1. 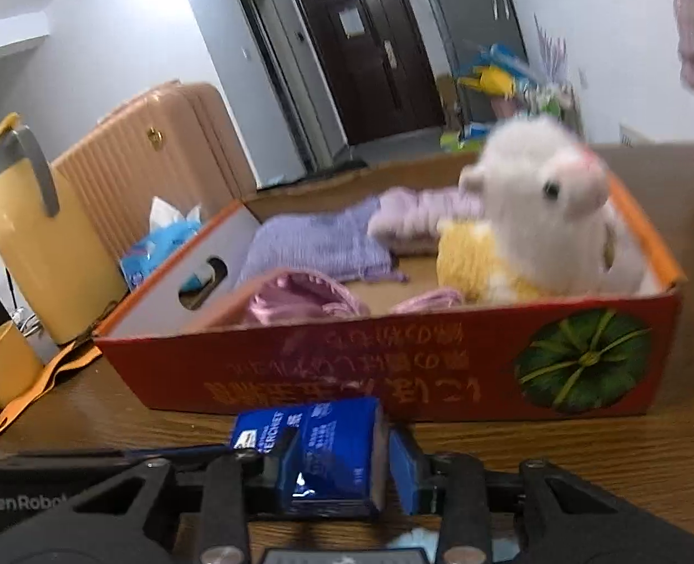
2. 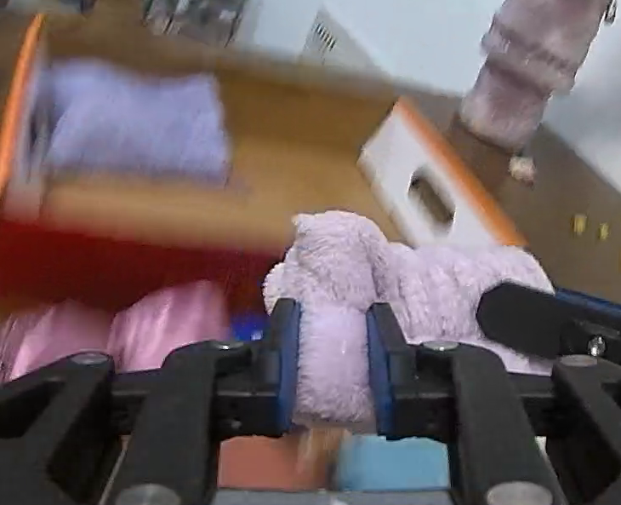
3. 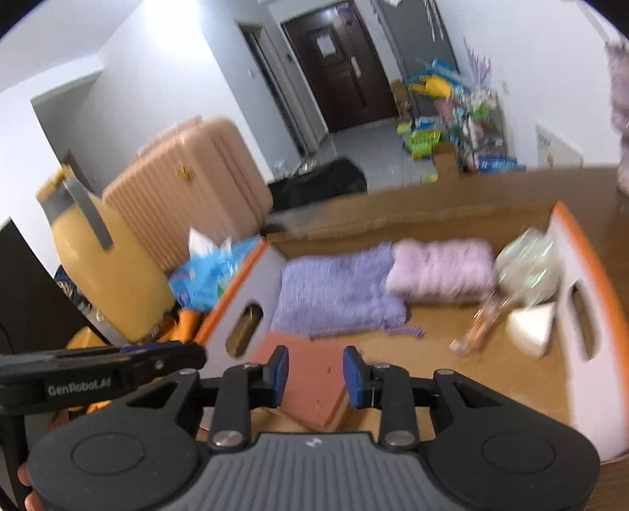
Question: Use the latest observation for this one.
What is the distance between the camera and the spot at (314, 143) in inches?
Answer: 143.9 inches

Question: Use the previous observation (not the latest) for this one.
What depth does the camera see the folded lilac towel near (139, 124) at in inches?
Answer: 16.9 inches

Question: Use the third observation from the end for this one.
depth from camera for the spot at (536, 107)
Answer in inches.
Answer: 64.3 inches

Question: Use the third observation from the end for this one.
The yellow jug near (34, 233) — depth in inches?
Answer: 15.7 inches

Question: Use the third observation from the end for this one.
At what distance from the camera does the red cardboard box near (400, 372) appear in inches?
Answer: 6.7 inches

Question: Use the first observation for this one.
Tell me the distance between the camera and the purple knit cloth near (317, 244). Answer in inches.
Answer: 13.5 inches

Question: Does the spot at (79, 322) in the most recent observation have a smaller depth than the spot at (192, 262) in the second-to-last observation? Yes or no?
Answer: No

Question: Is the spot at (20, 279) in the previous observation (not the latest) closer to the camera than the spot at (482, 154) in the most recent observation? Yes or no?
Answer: Yes

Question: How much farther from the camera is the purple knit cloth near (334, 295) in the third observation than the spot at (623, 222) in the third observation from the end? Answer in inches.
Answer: 4.1 inches

